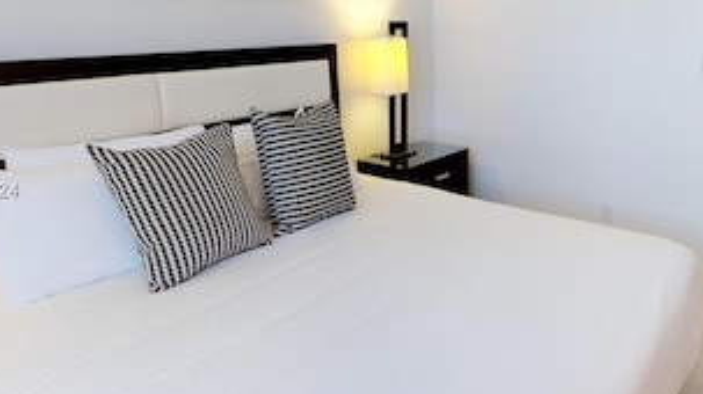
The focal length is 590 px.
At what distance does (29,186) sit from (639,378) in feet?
5.64

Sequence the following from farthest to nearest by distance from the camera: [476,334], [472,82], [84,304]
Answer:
[472,82]
[84,304]
[476,334]

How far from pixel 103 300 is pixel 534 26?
253 cm

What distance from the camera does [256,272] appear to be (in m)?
1.93

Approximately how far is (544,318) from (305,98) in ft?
5.81

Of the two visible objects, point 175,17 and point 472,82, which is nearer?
point 175,17

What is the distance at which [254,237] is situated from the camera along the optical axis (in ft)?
6.81

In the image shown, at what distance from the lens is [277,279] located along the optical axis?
1875 mm

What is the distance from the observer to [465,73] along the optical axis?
3.61m

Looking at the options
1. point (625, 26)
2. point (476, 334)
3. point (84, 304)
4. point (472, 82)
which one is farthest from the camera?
point (472, 82)

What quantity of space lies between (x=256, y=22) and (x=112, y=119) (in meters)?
0.84

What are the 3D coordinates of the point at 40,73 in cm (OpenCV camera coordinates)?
(-97, -40, 215)

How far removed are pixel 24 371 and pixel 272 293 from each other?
0.59m

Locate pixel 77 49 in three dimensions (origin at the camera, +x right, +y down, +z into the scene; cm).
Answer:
(-92, -52, 230)

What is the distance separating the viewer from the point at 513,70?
3.37 m

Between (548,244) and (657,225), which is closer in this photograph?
(548,244)

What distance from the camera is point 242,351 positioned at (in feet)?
4.91

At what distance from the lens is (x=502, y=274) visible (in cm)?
177

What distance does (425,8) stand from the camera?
3.61m

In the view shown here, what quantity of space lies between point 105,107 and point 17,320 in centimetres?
82

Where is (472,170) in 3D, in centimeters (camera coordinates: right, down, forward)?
(80, -17, 376)

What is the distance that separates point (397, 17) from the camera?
11.3 feet

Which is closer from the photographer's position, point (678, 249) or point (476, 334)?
point (476, 334)
